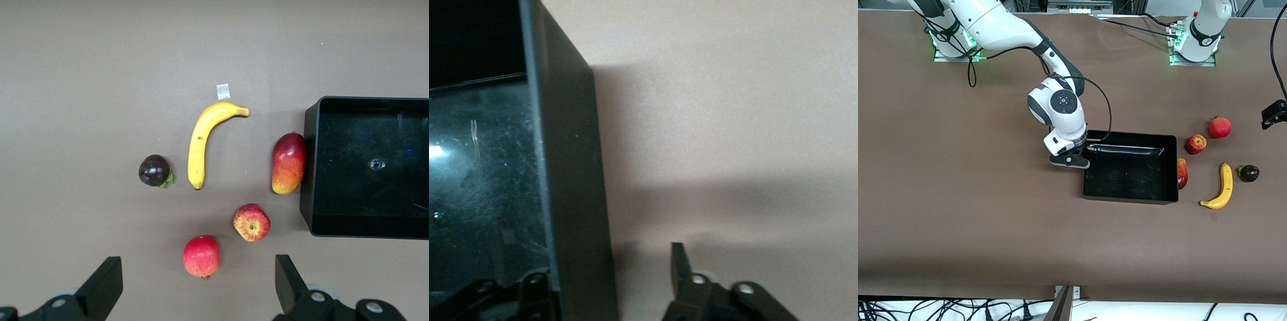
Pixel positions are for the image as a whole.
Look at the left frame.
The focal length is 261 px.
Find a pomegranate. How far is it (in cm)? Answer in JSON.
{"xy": [200, 255], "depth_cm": 49.7}
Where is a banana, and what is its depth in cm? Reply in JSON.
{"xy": [200, 137], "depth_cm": 49.5}
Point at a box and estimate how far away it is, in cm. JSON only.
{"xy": [309, 167], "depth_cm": 46.5}
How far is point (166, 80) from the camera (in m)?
0.524
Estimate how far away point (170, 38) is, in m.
0.514
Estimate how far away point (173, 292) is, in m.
0.579
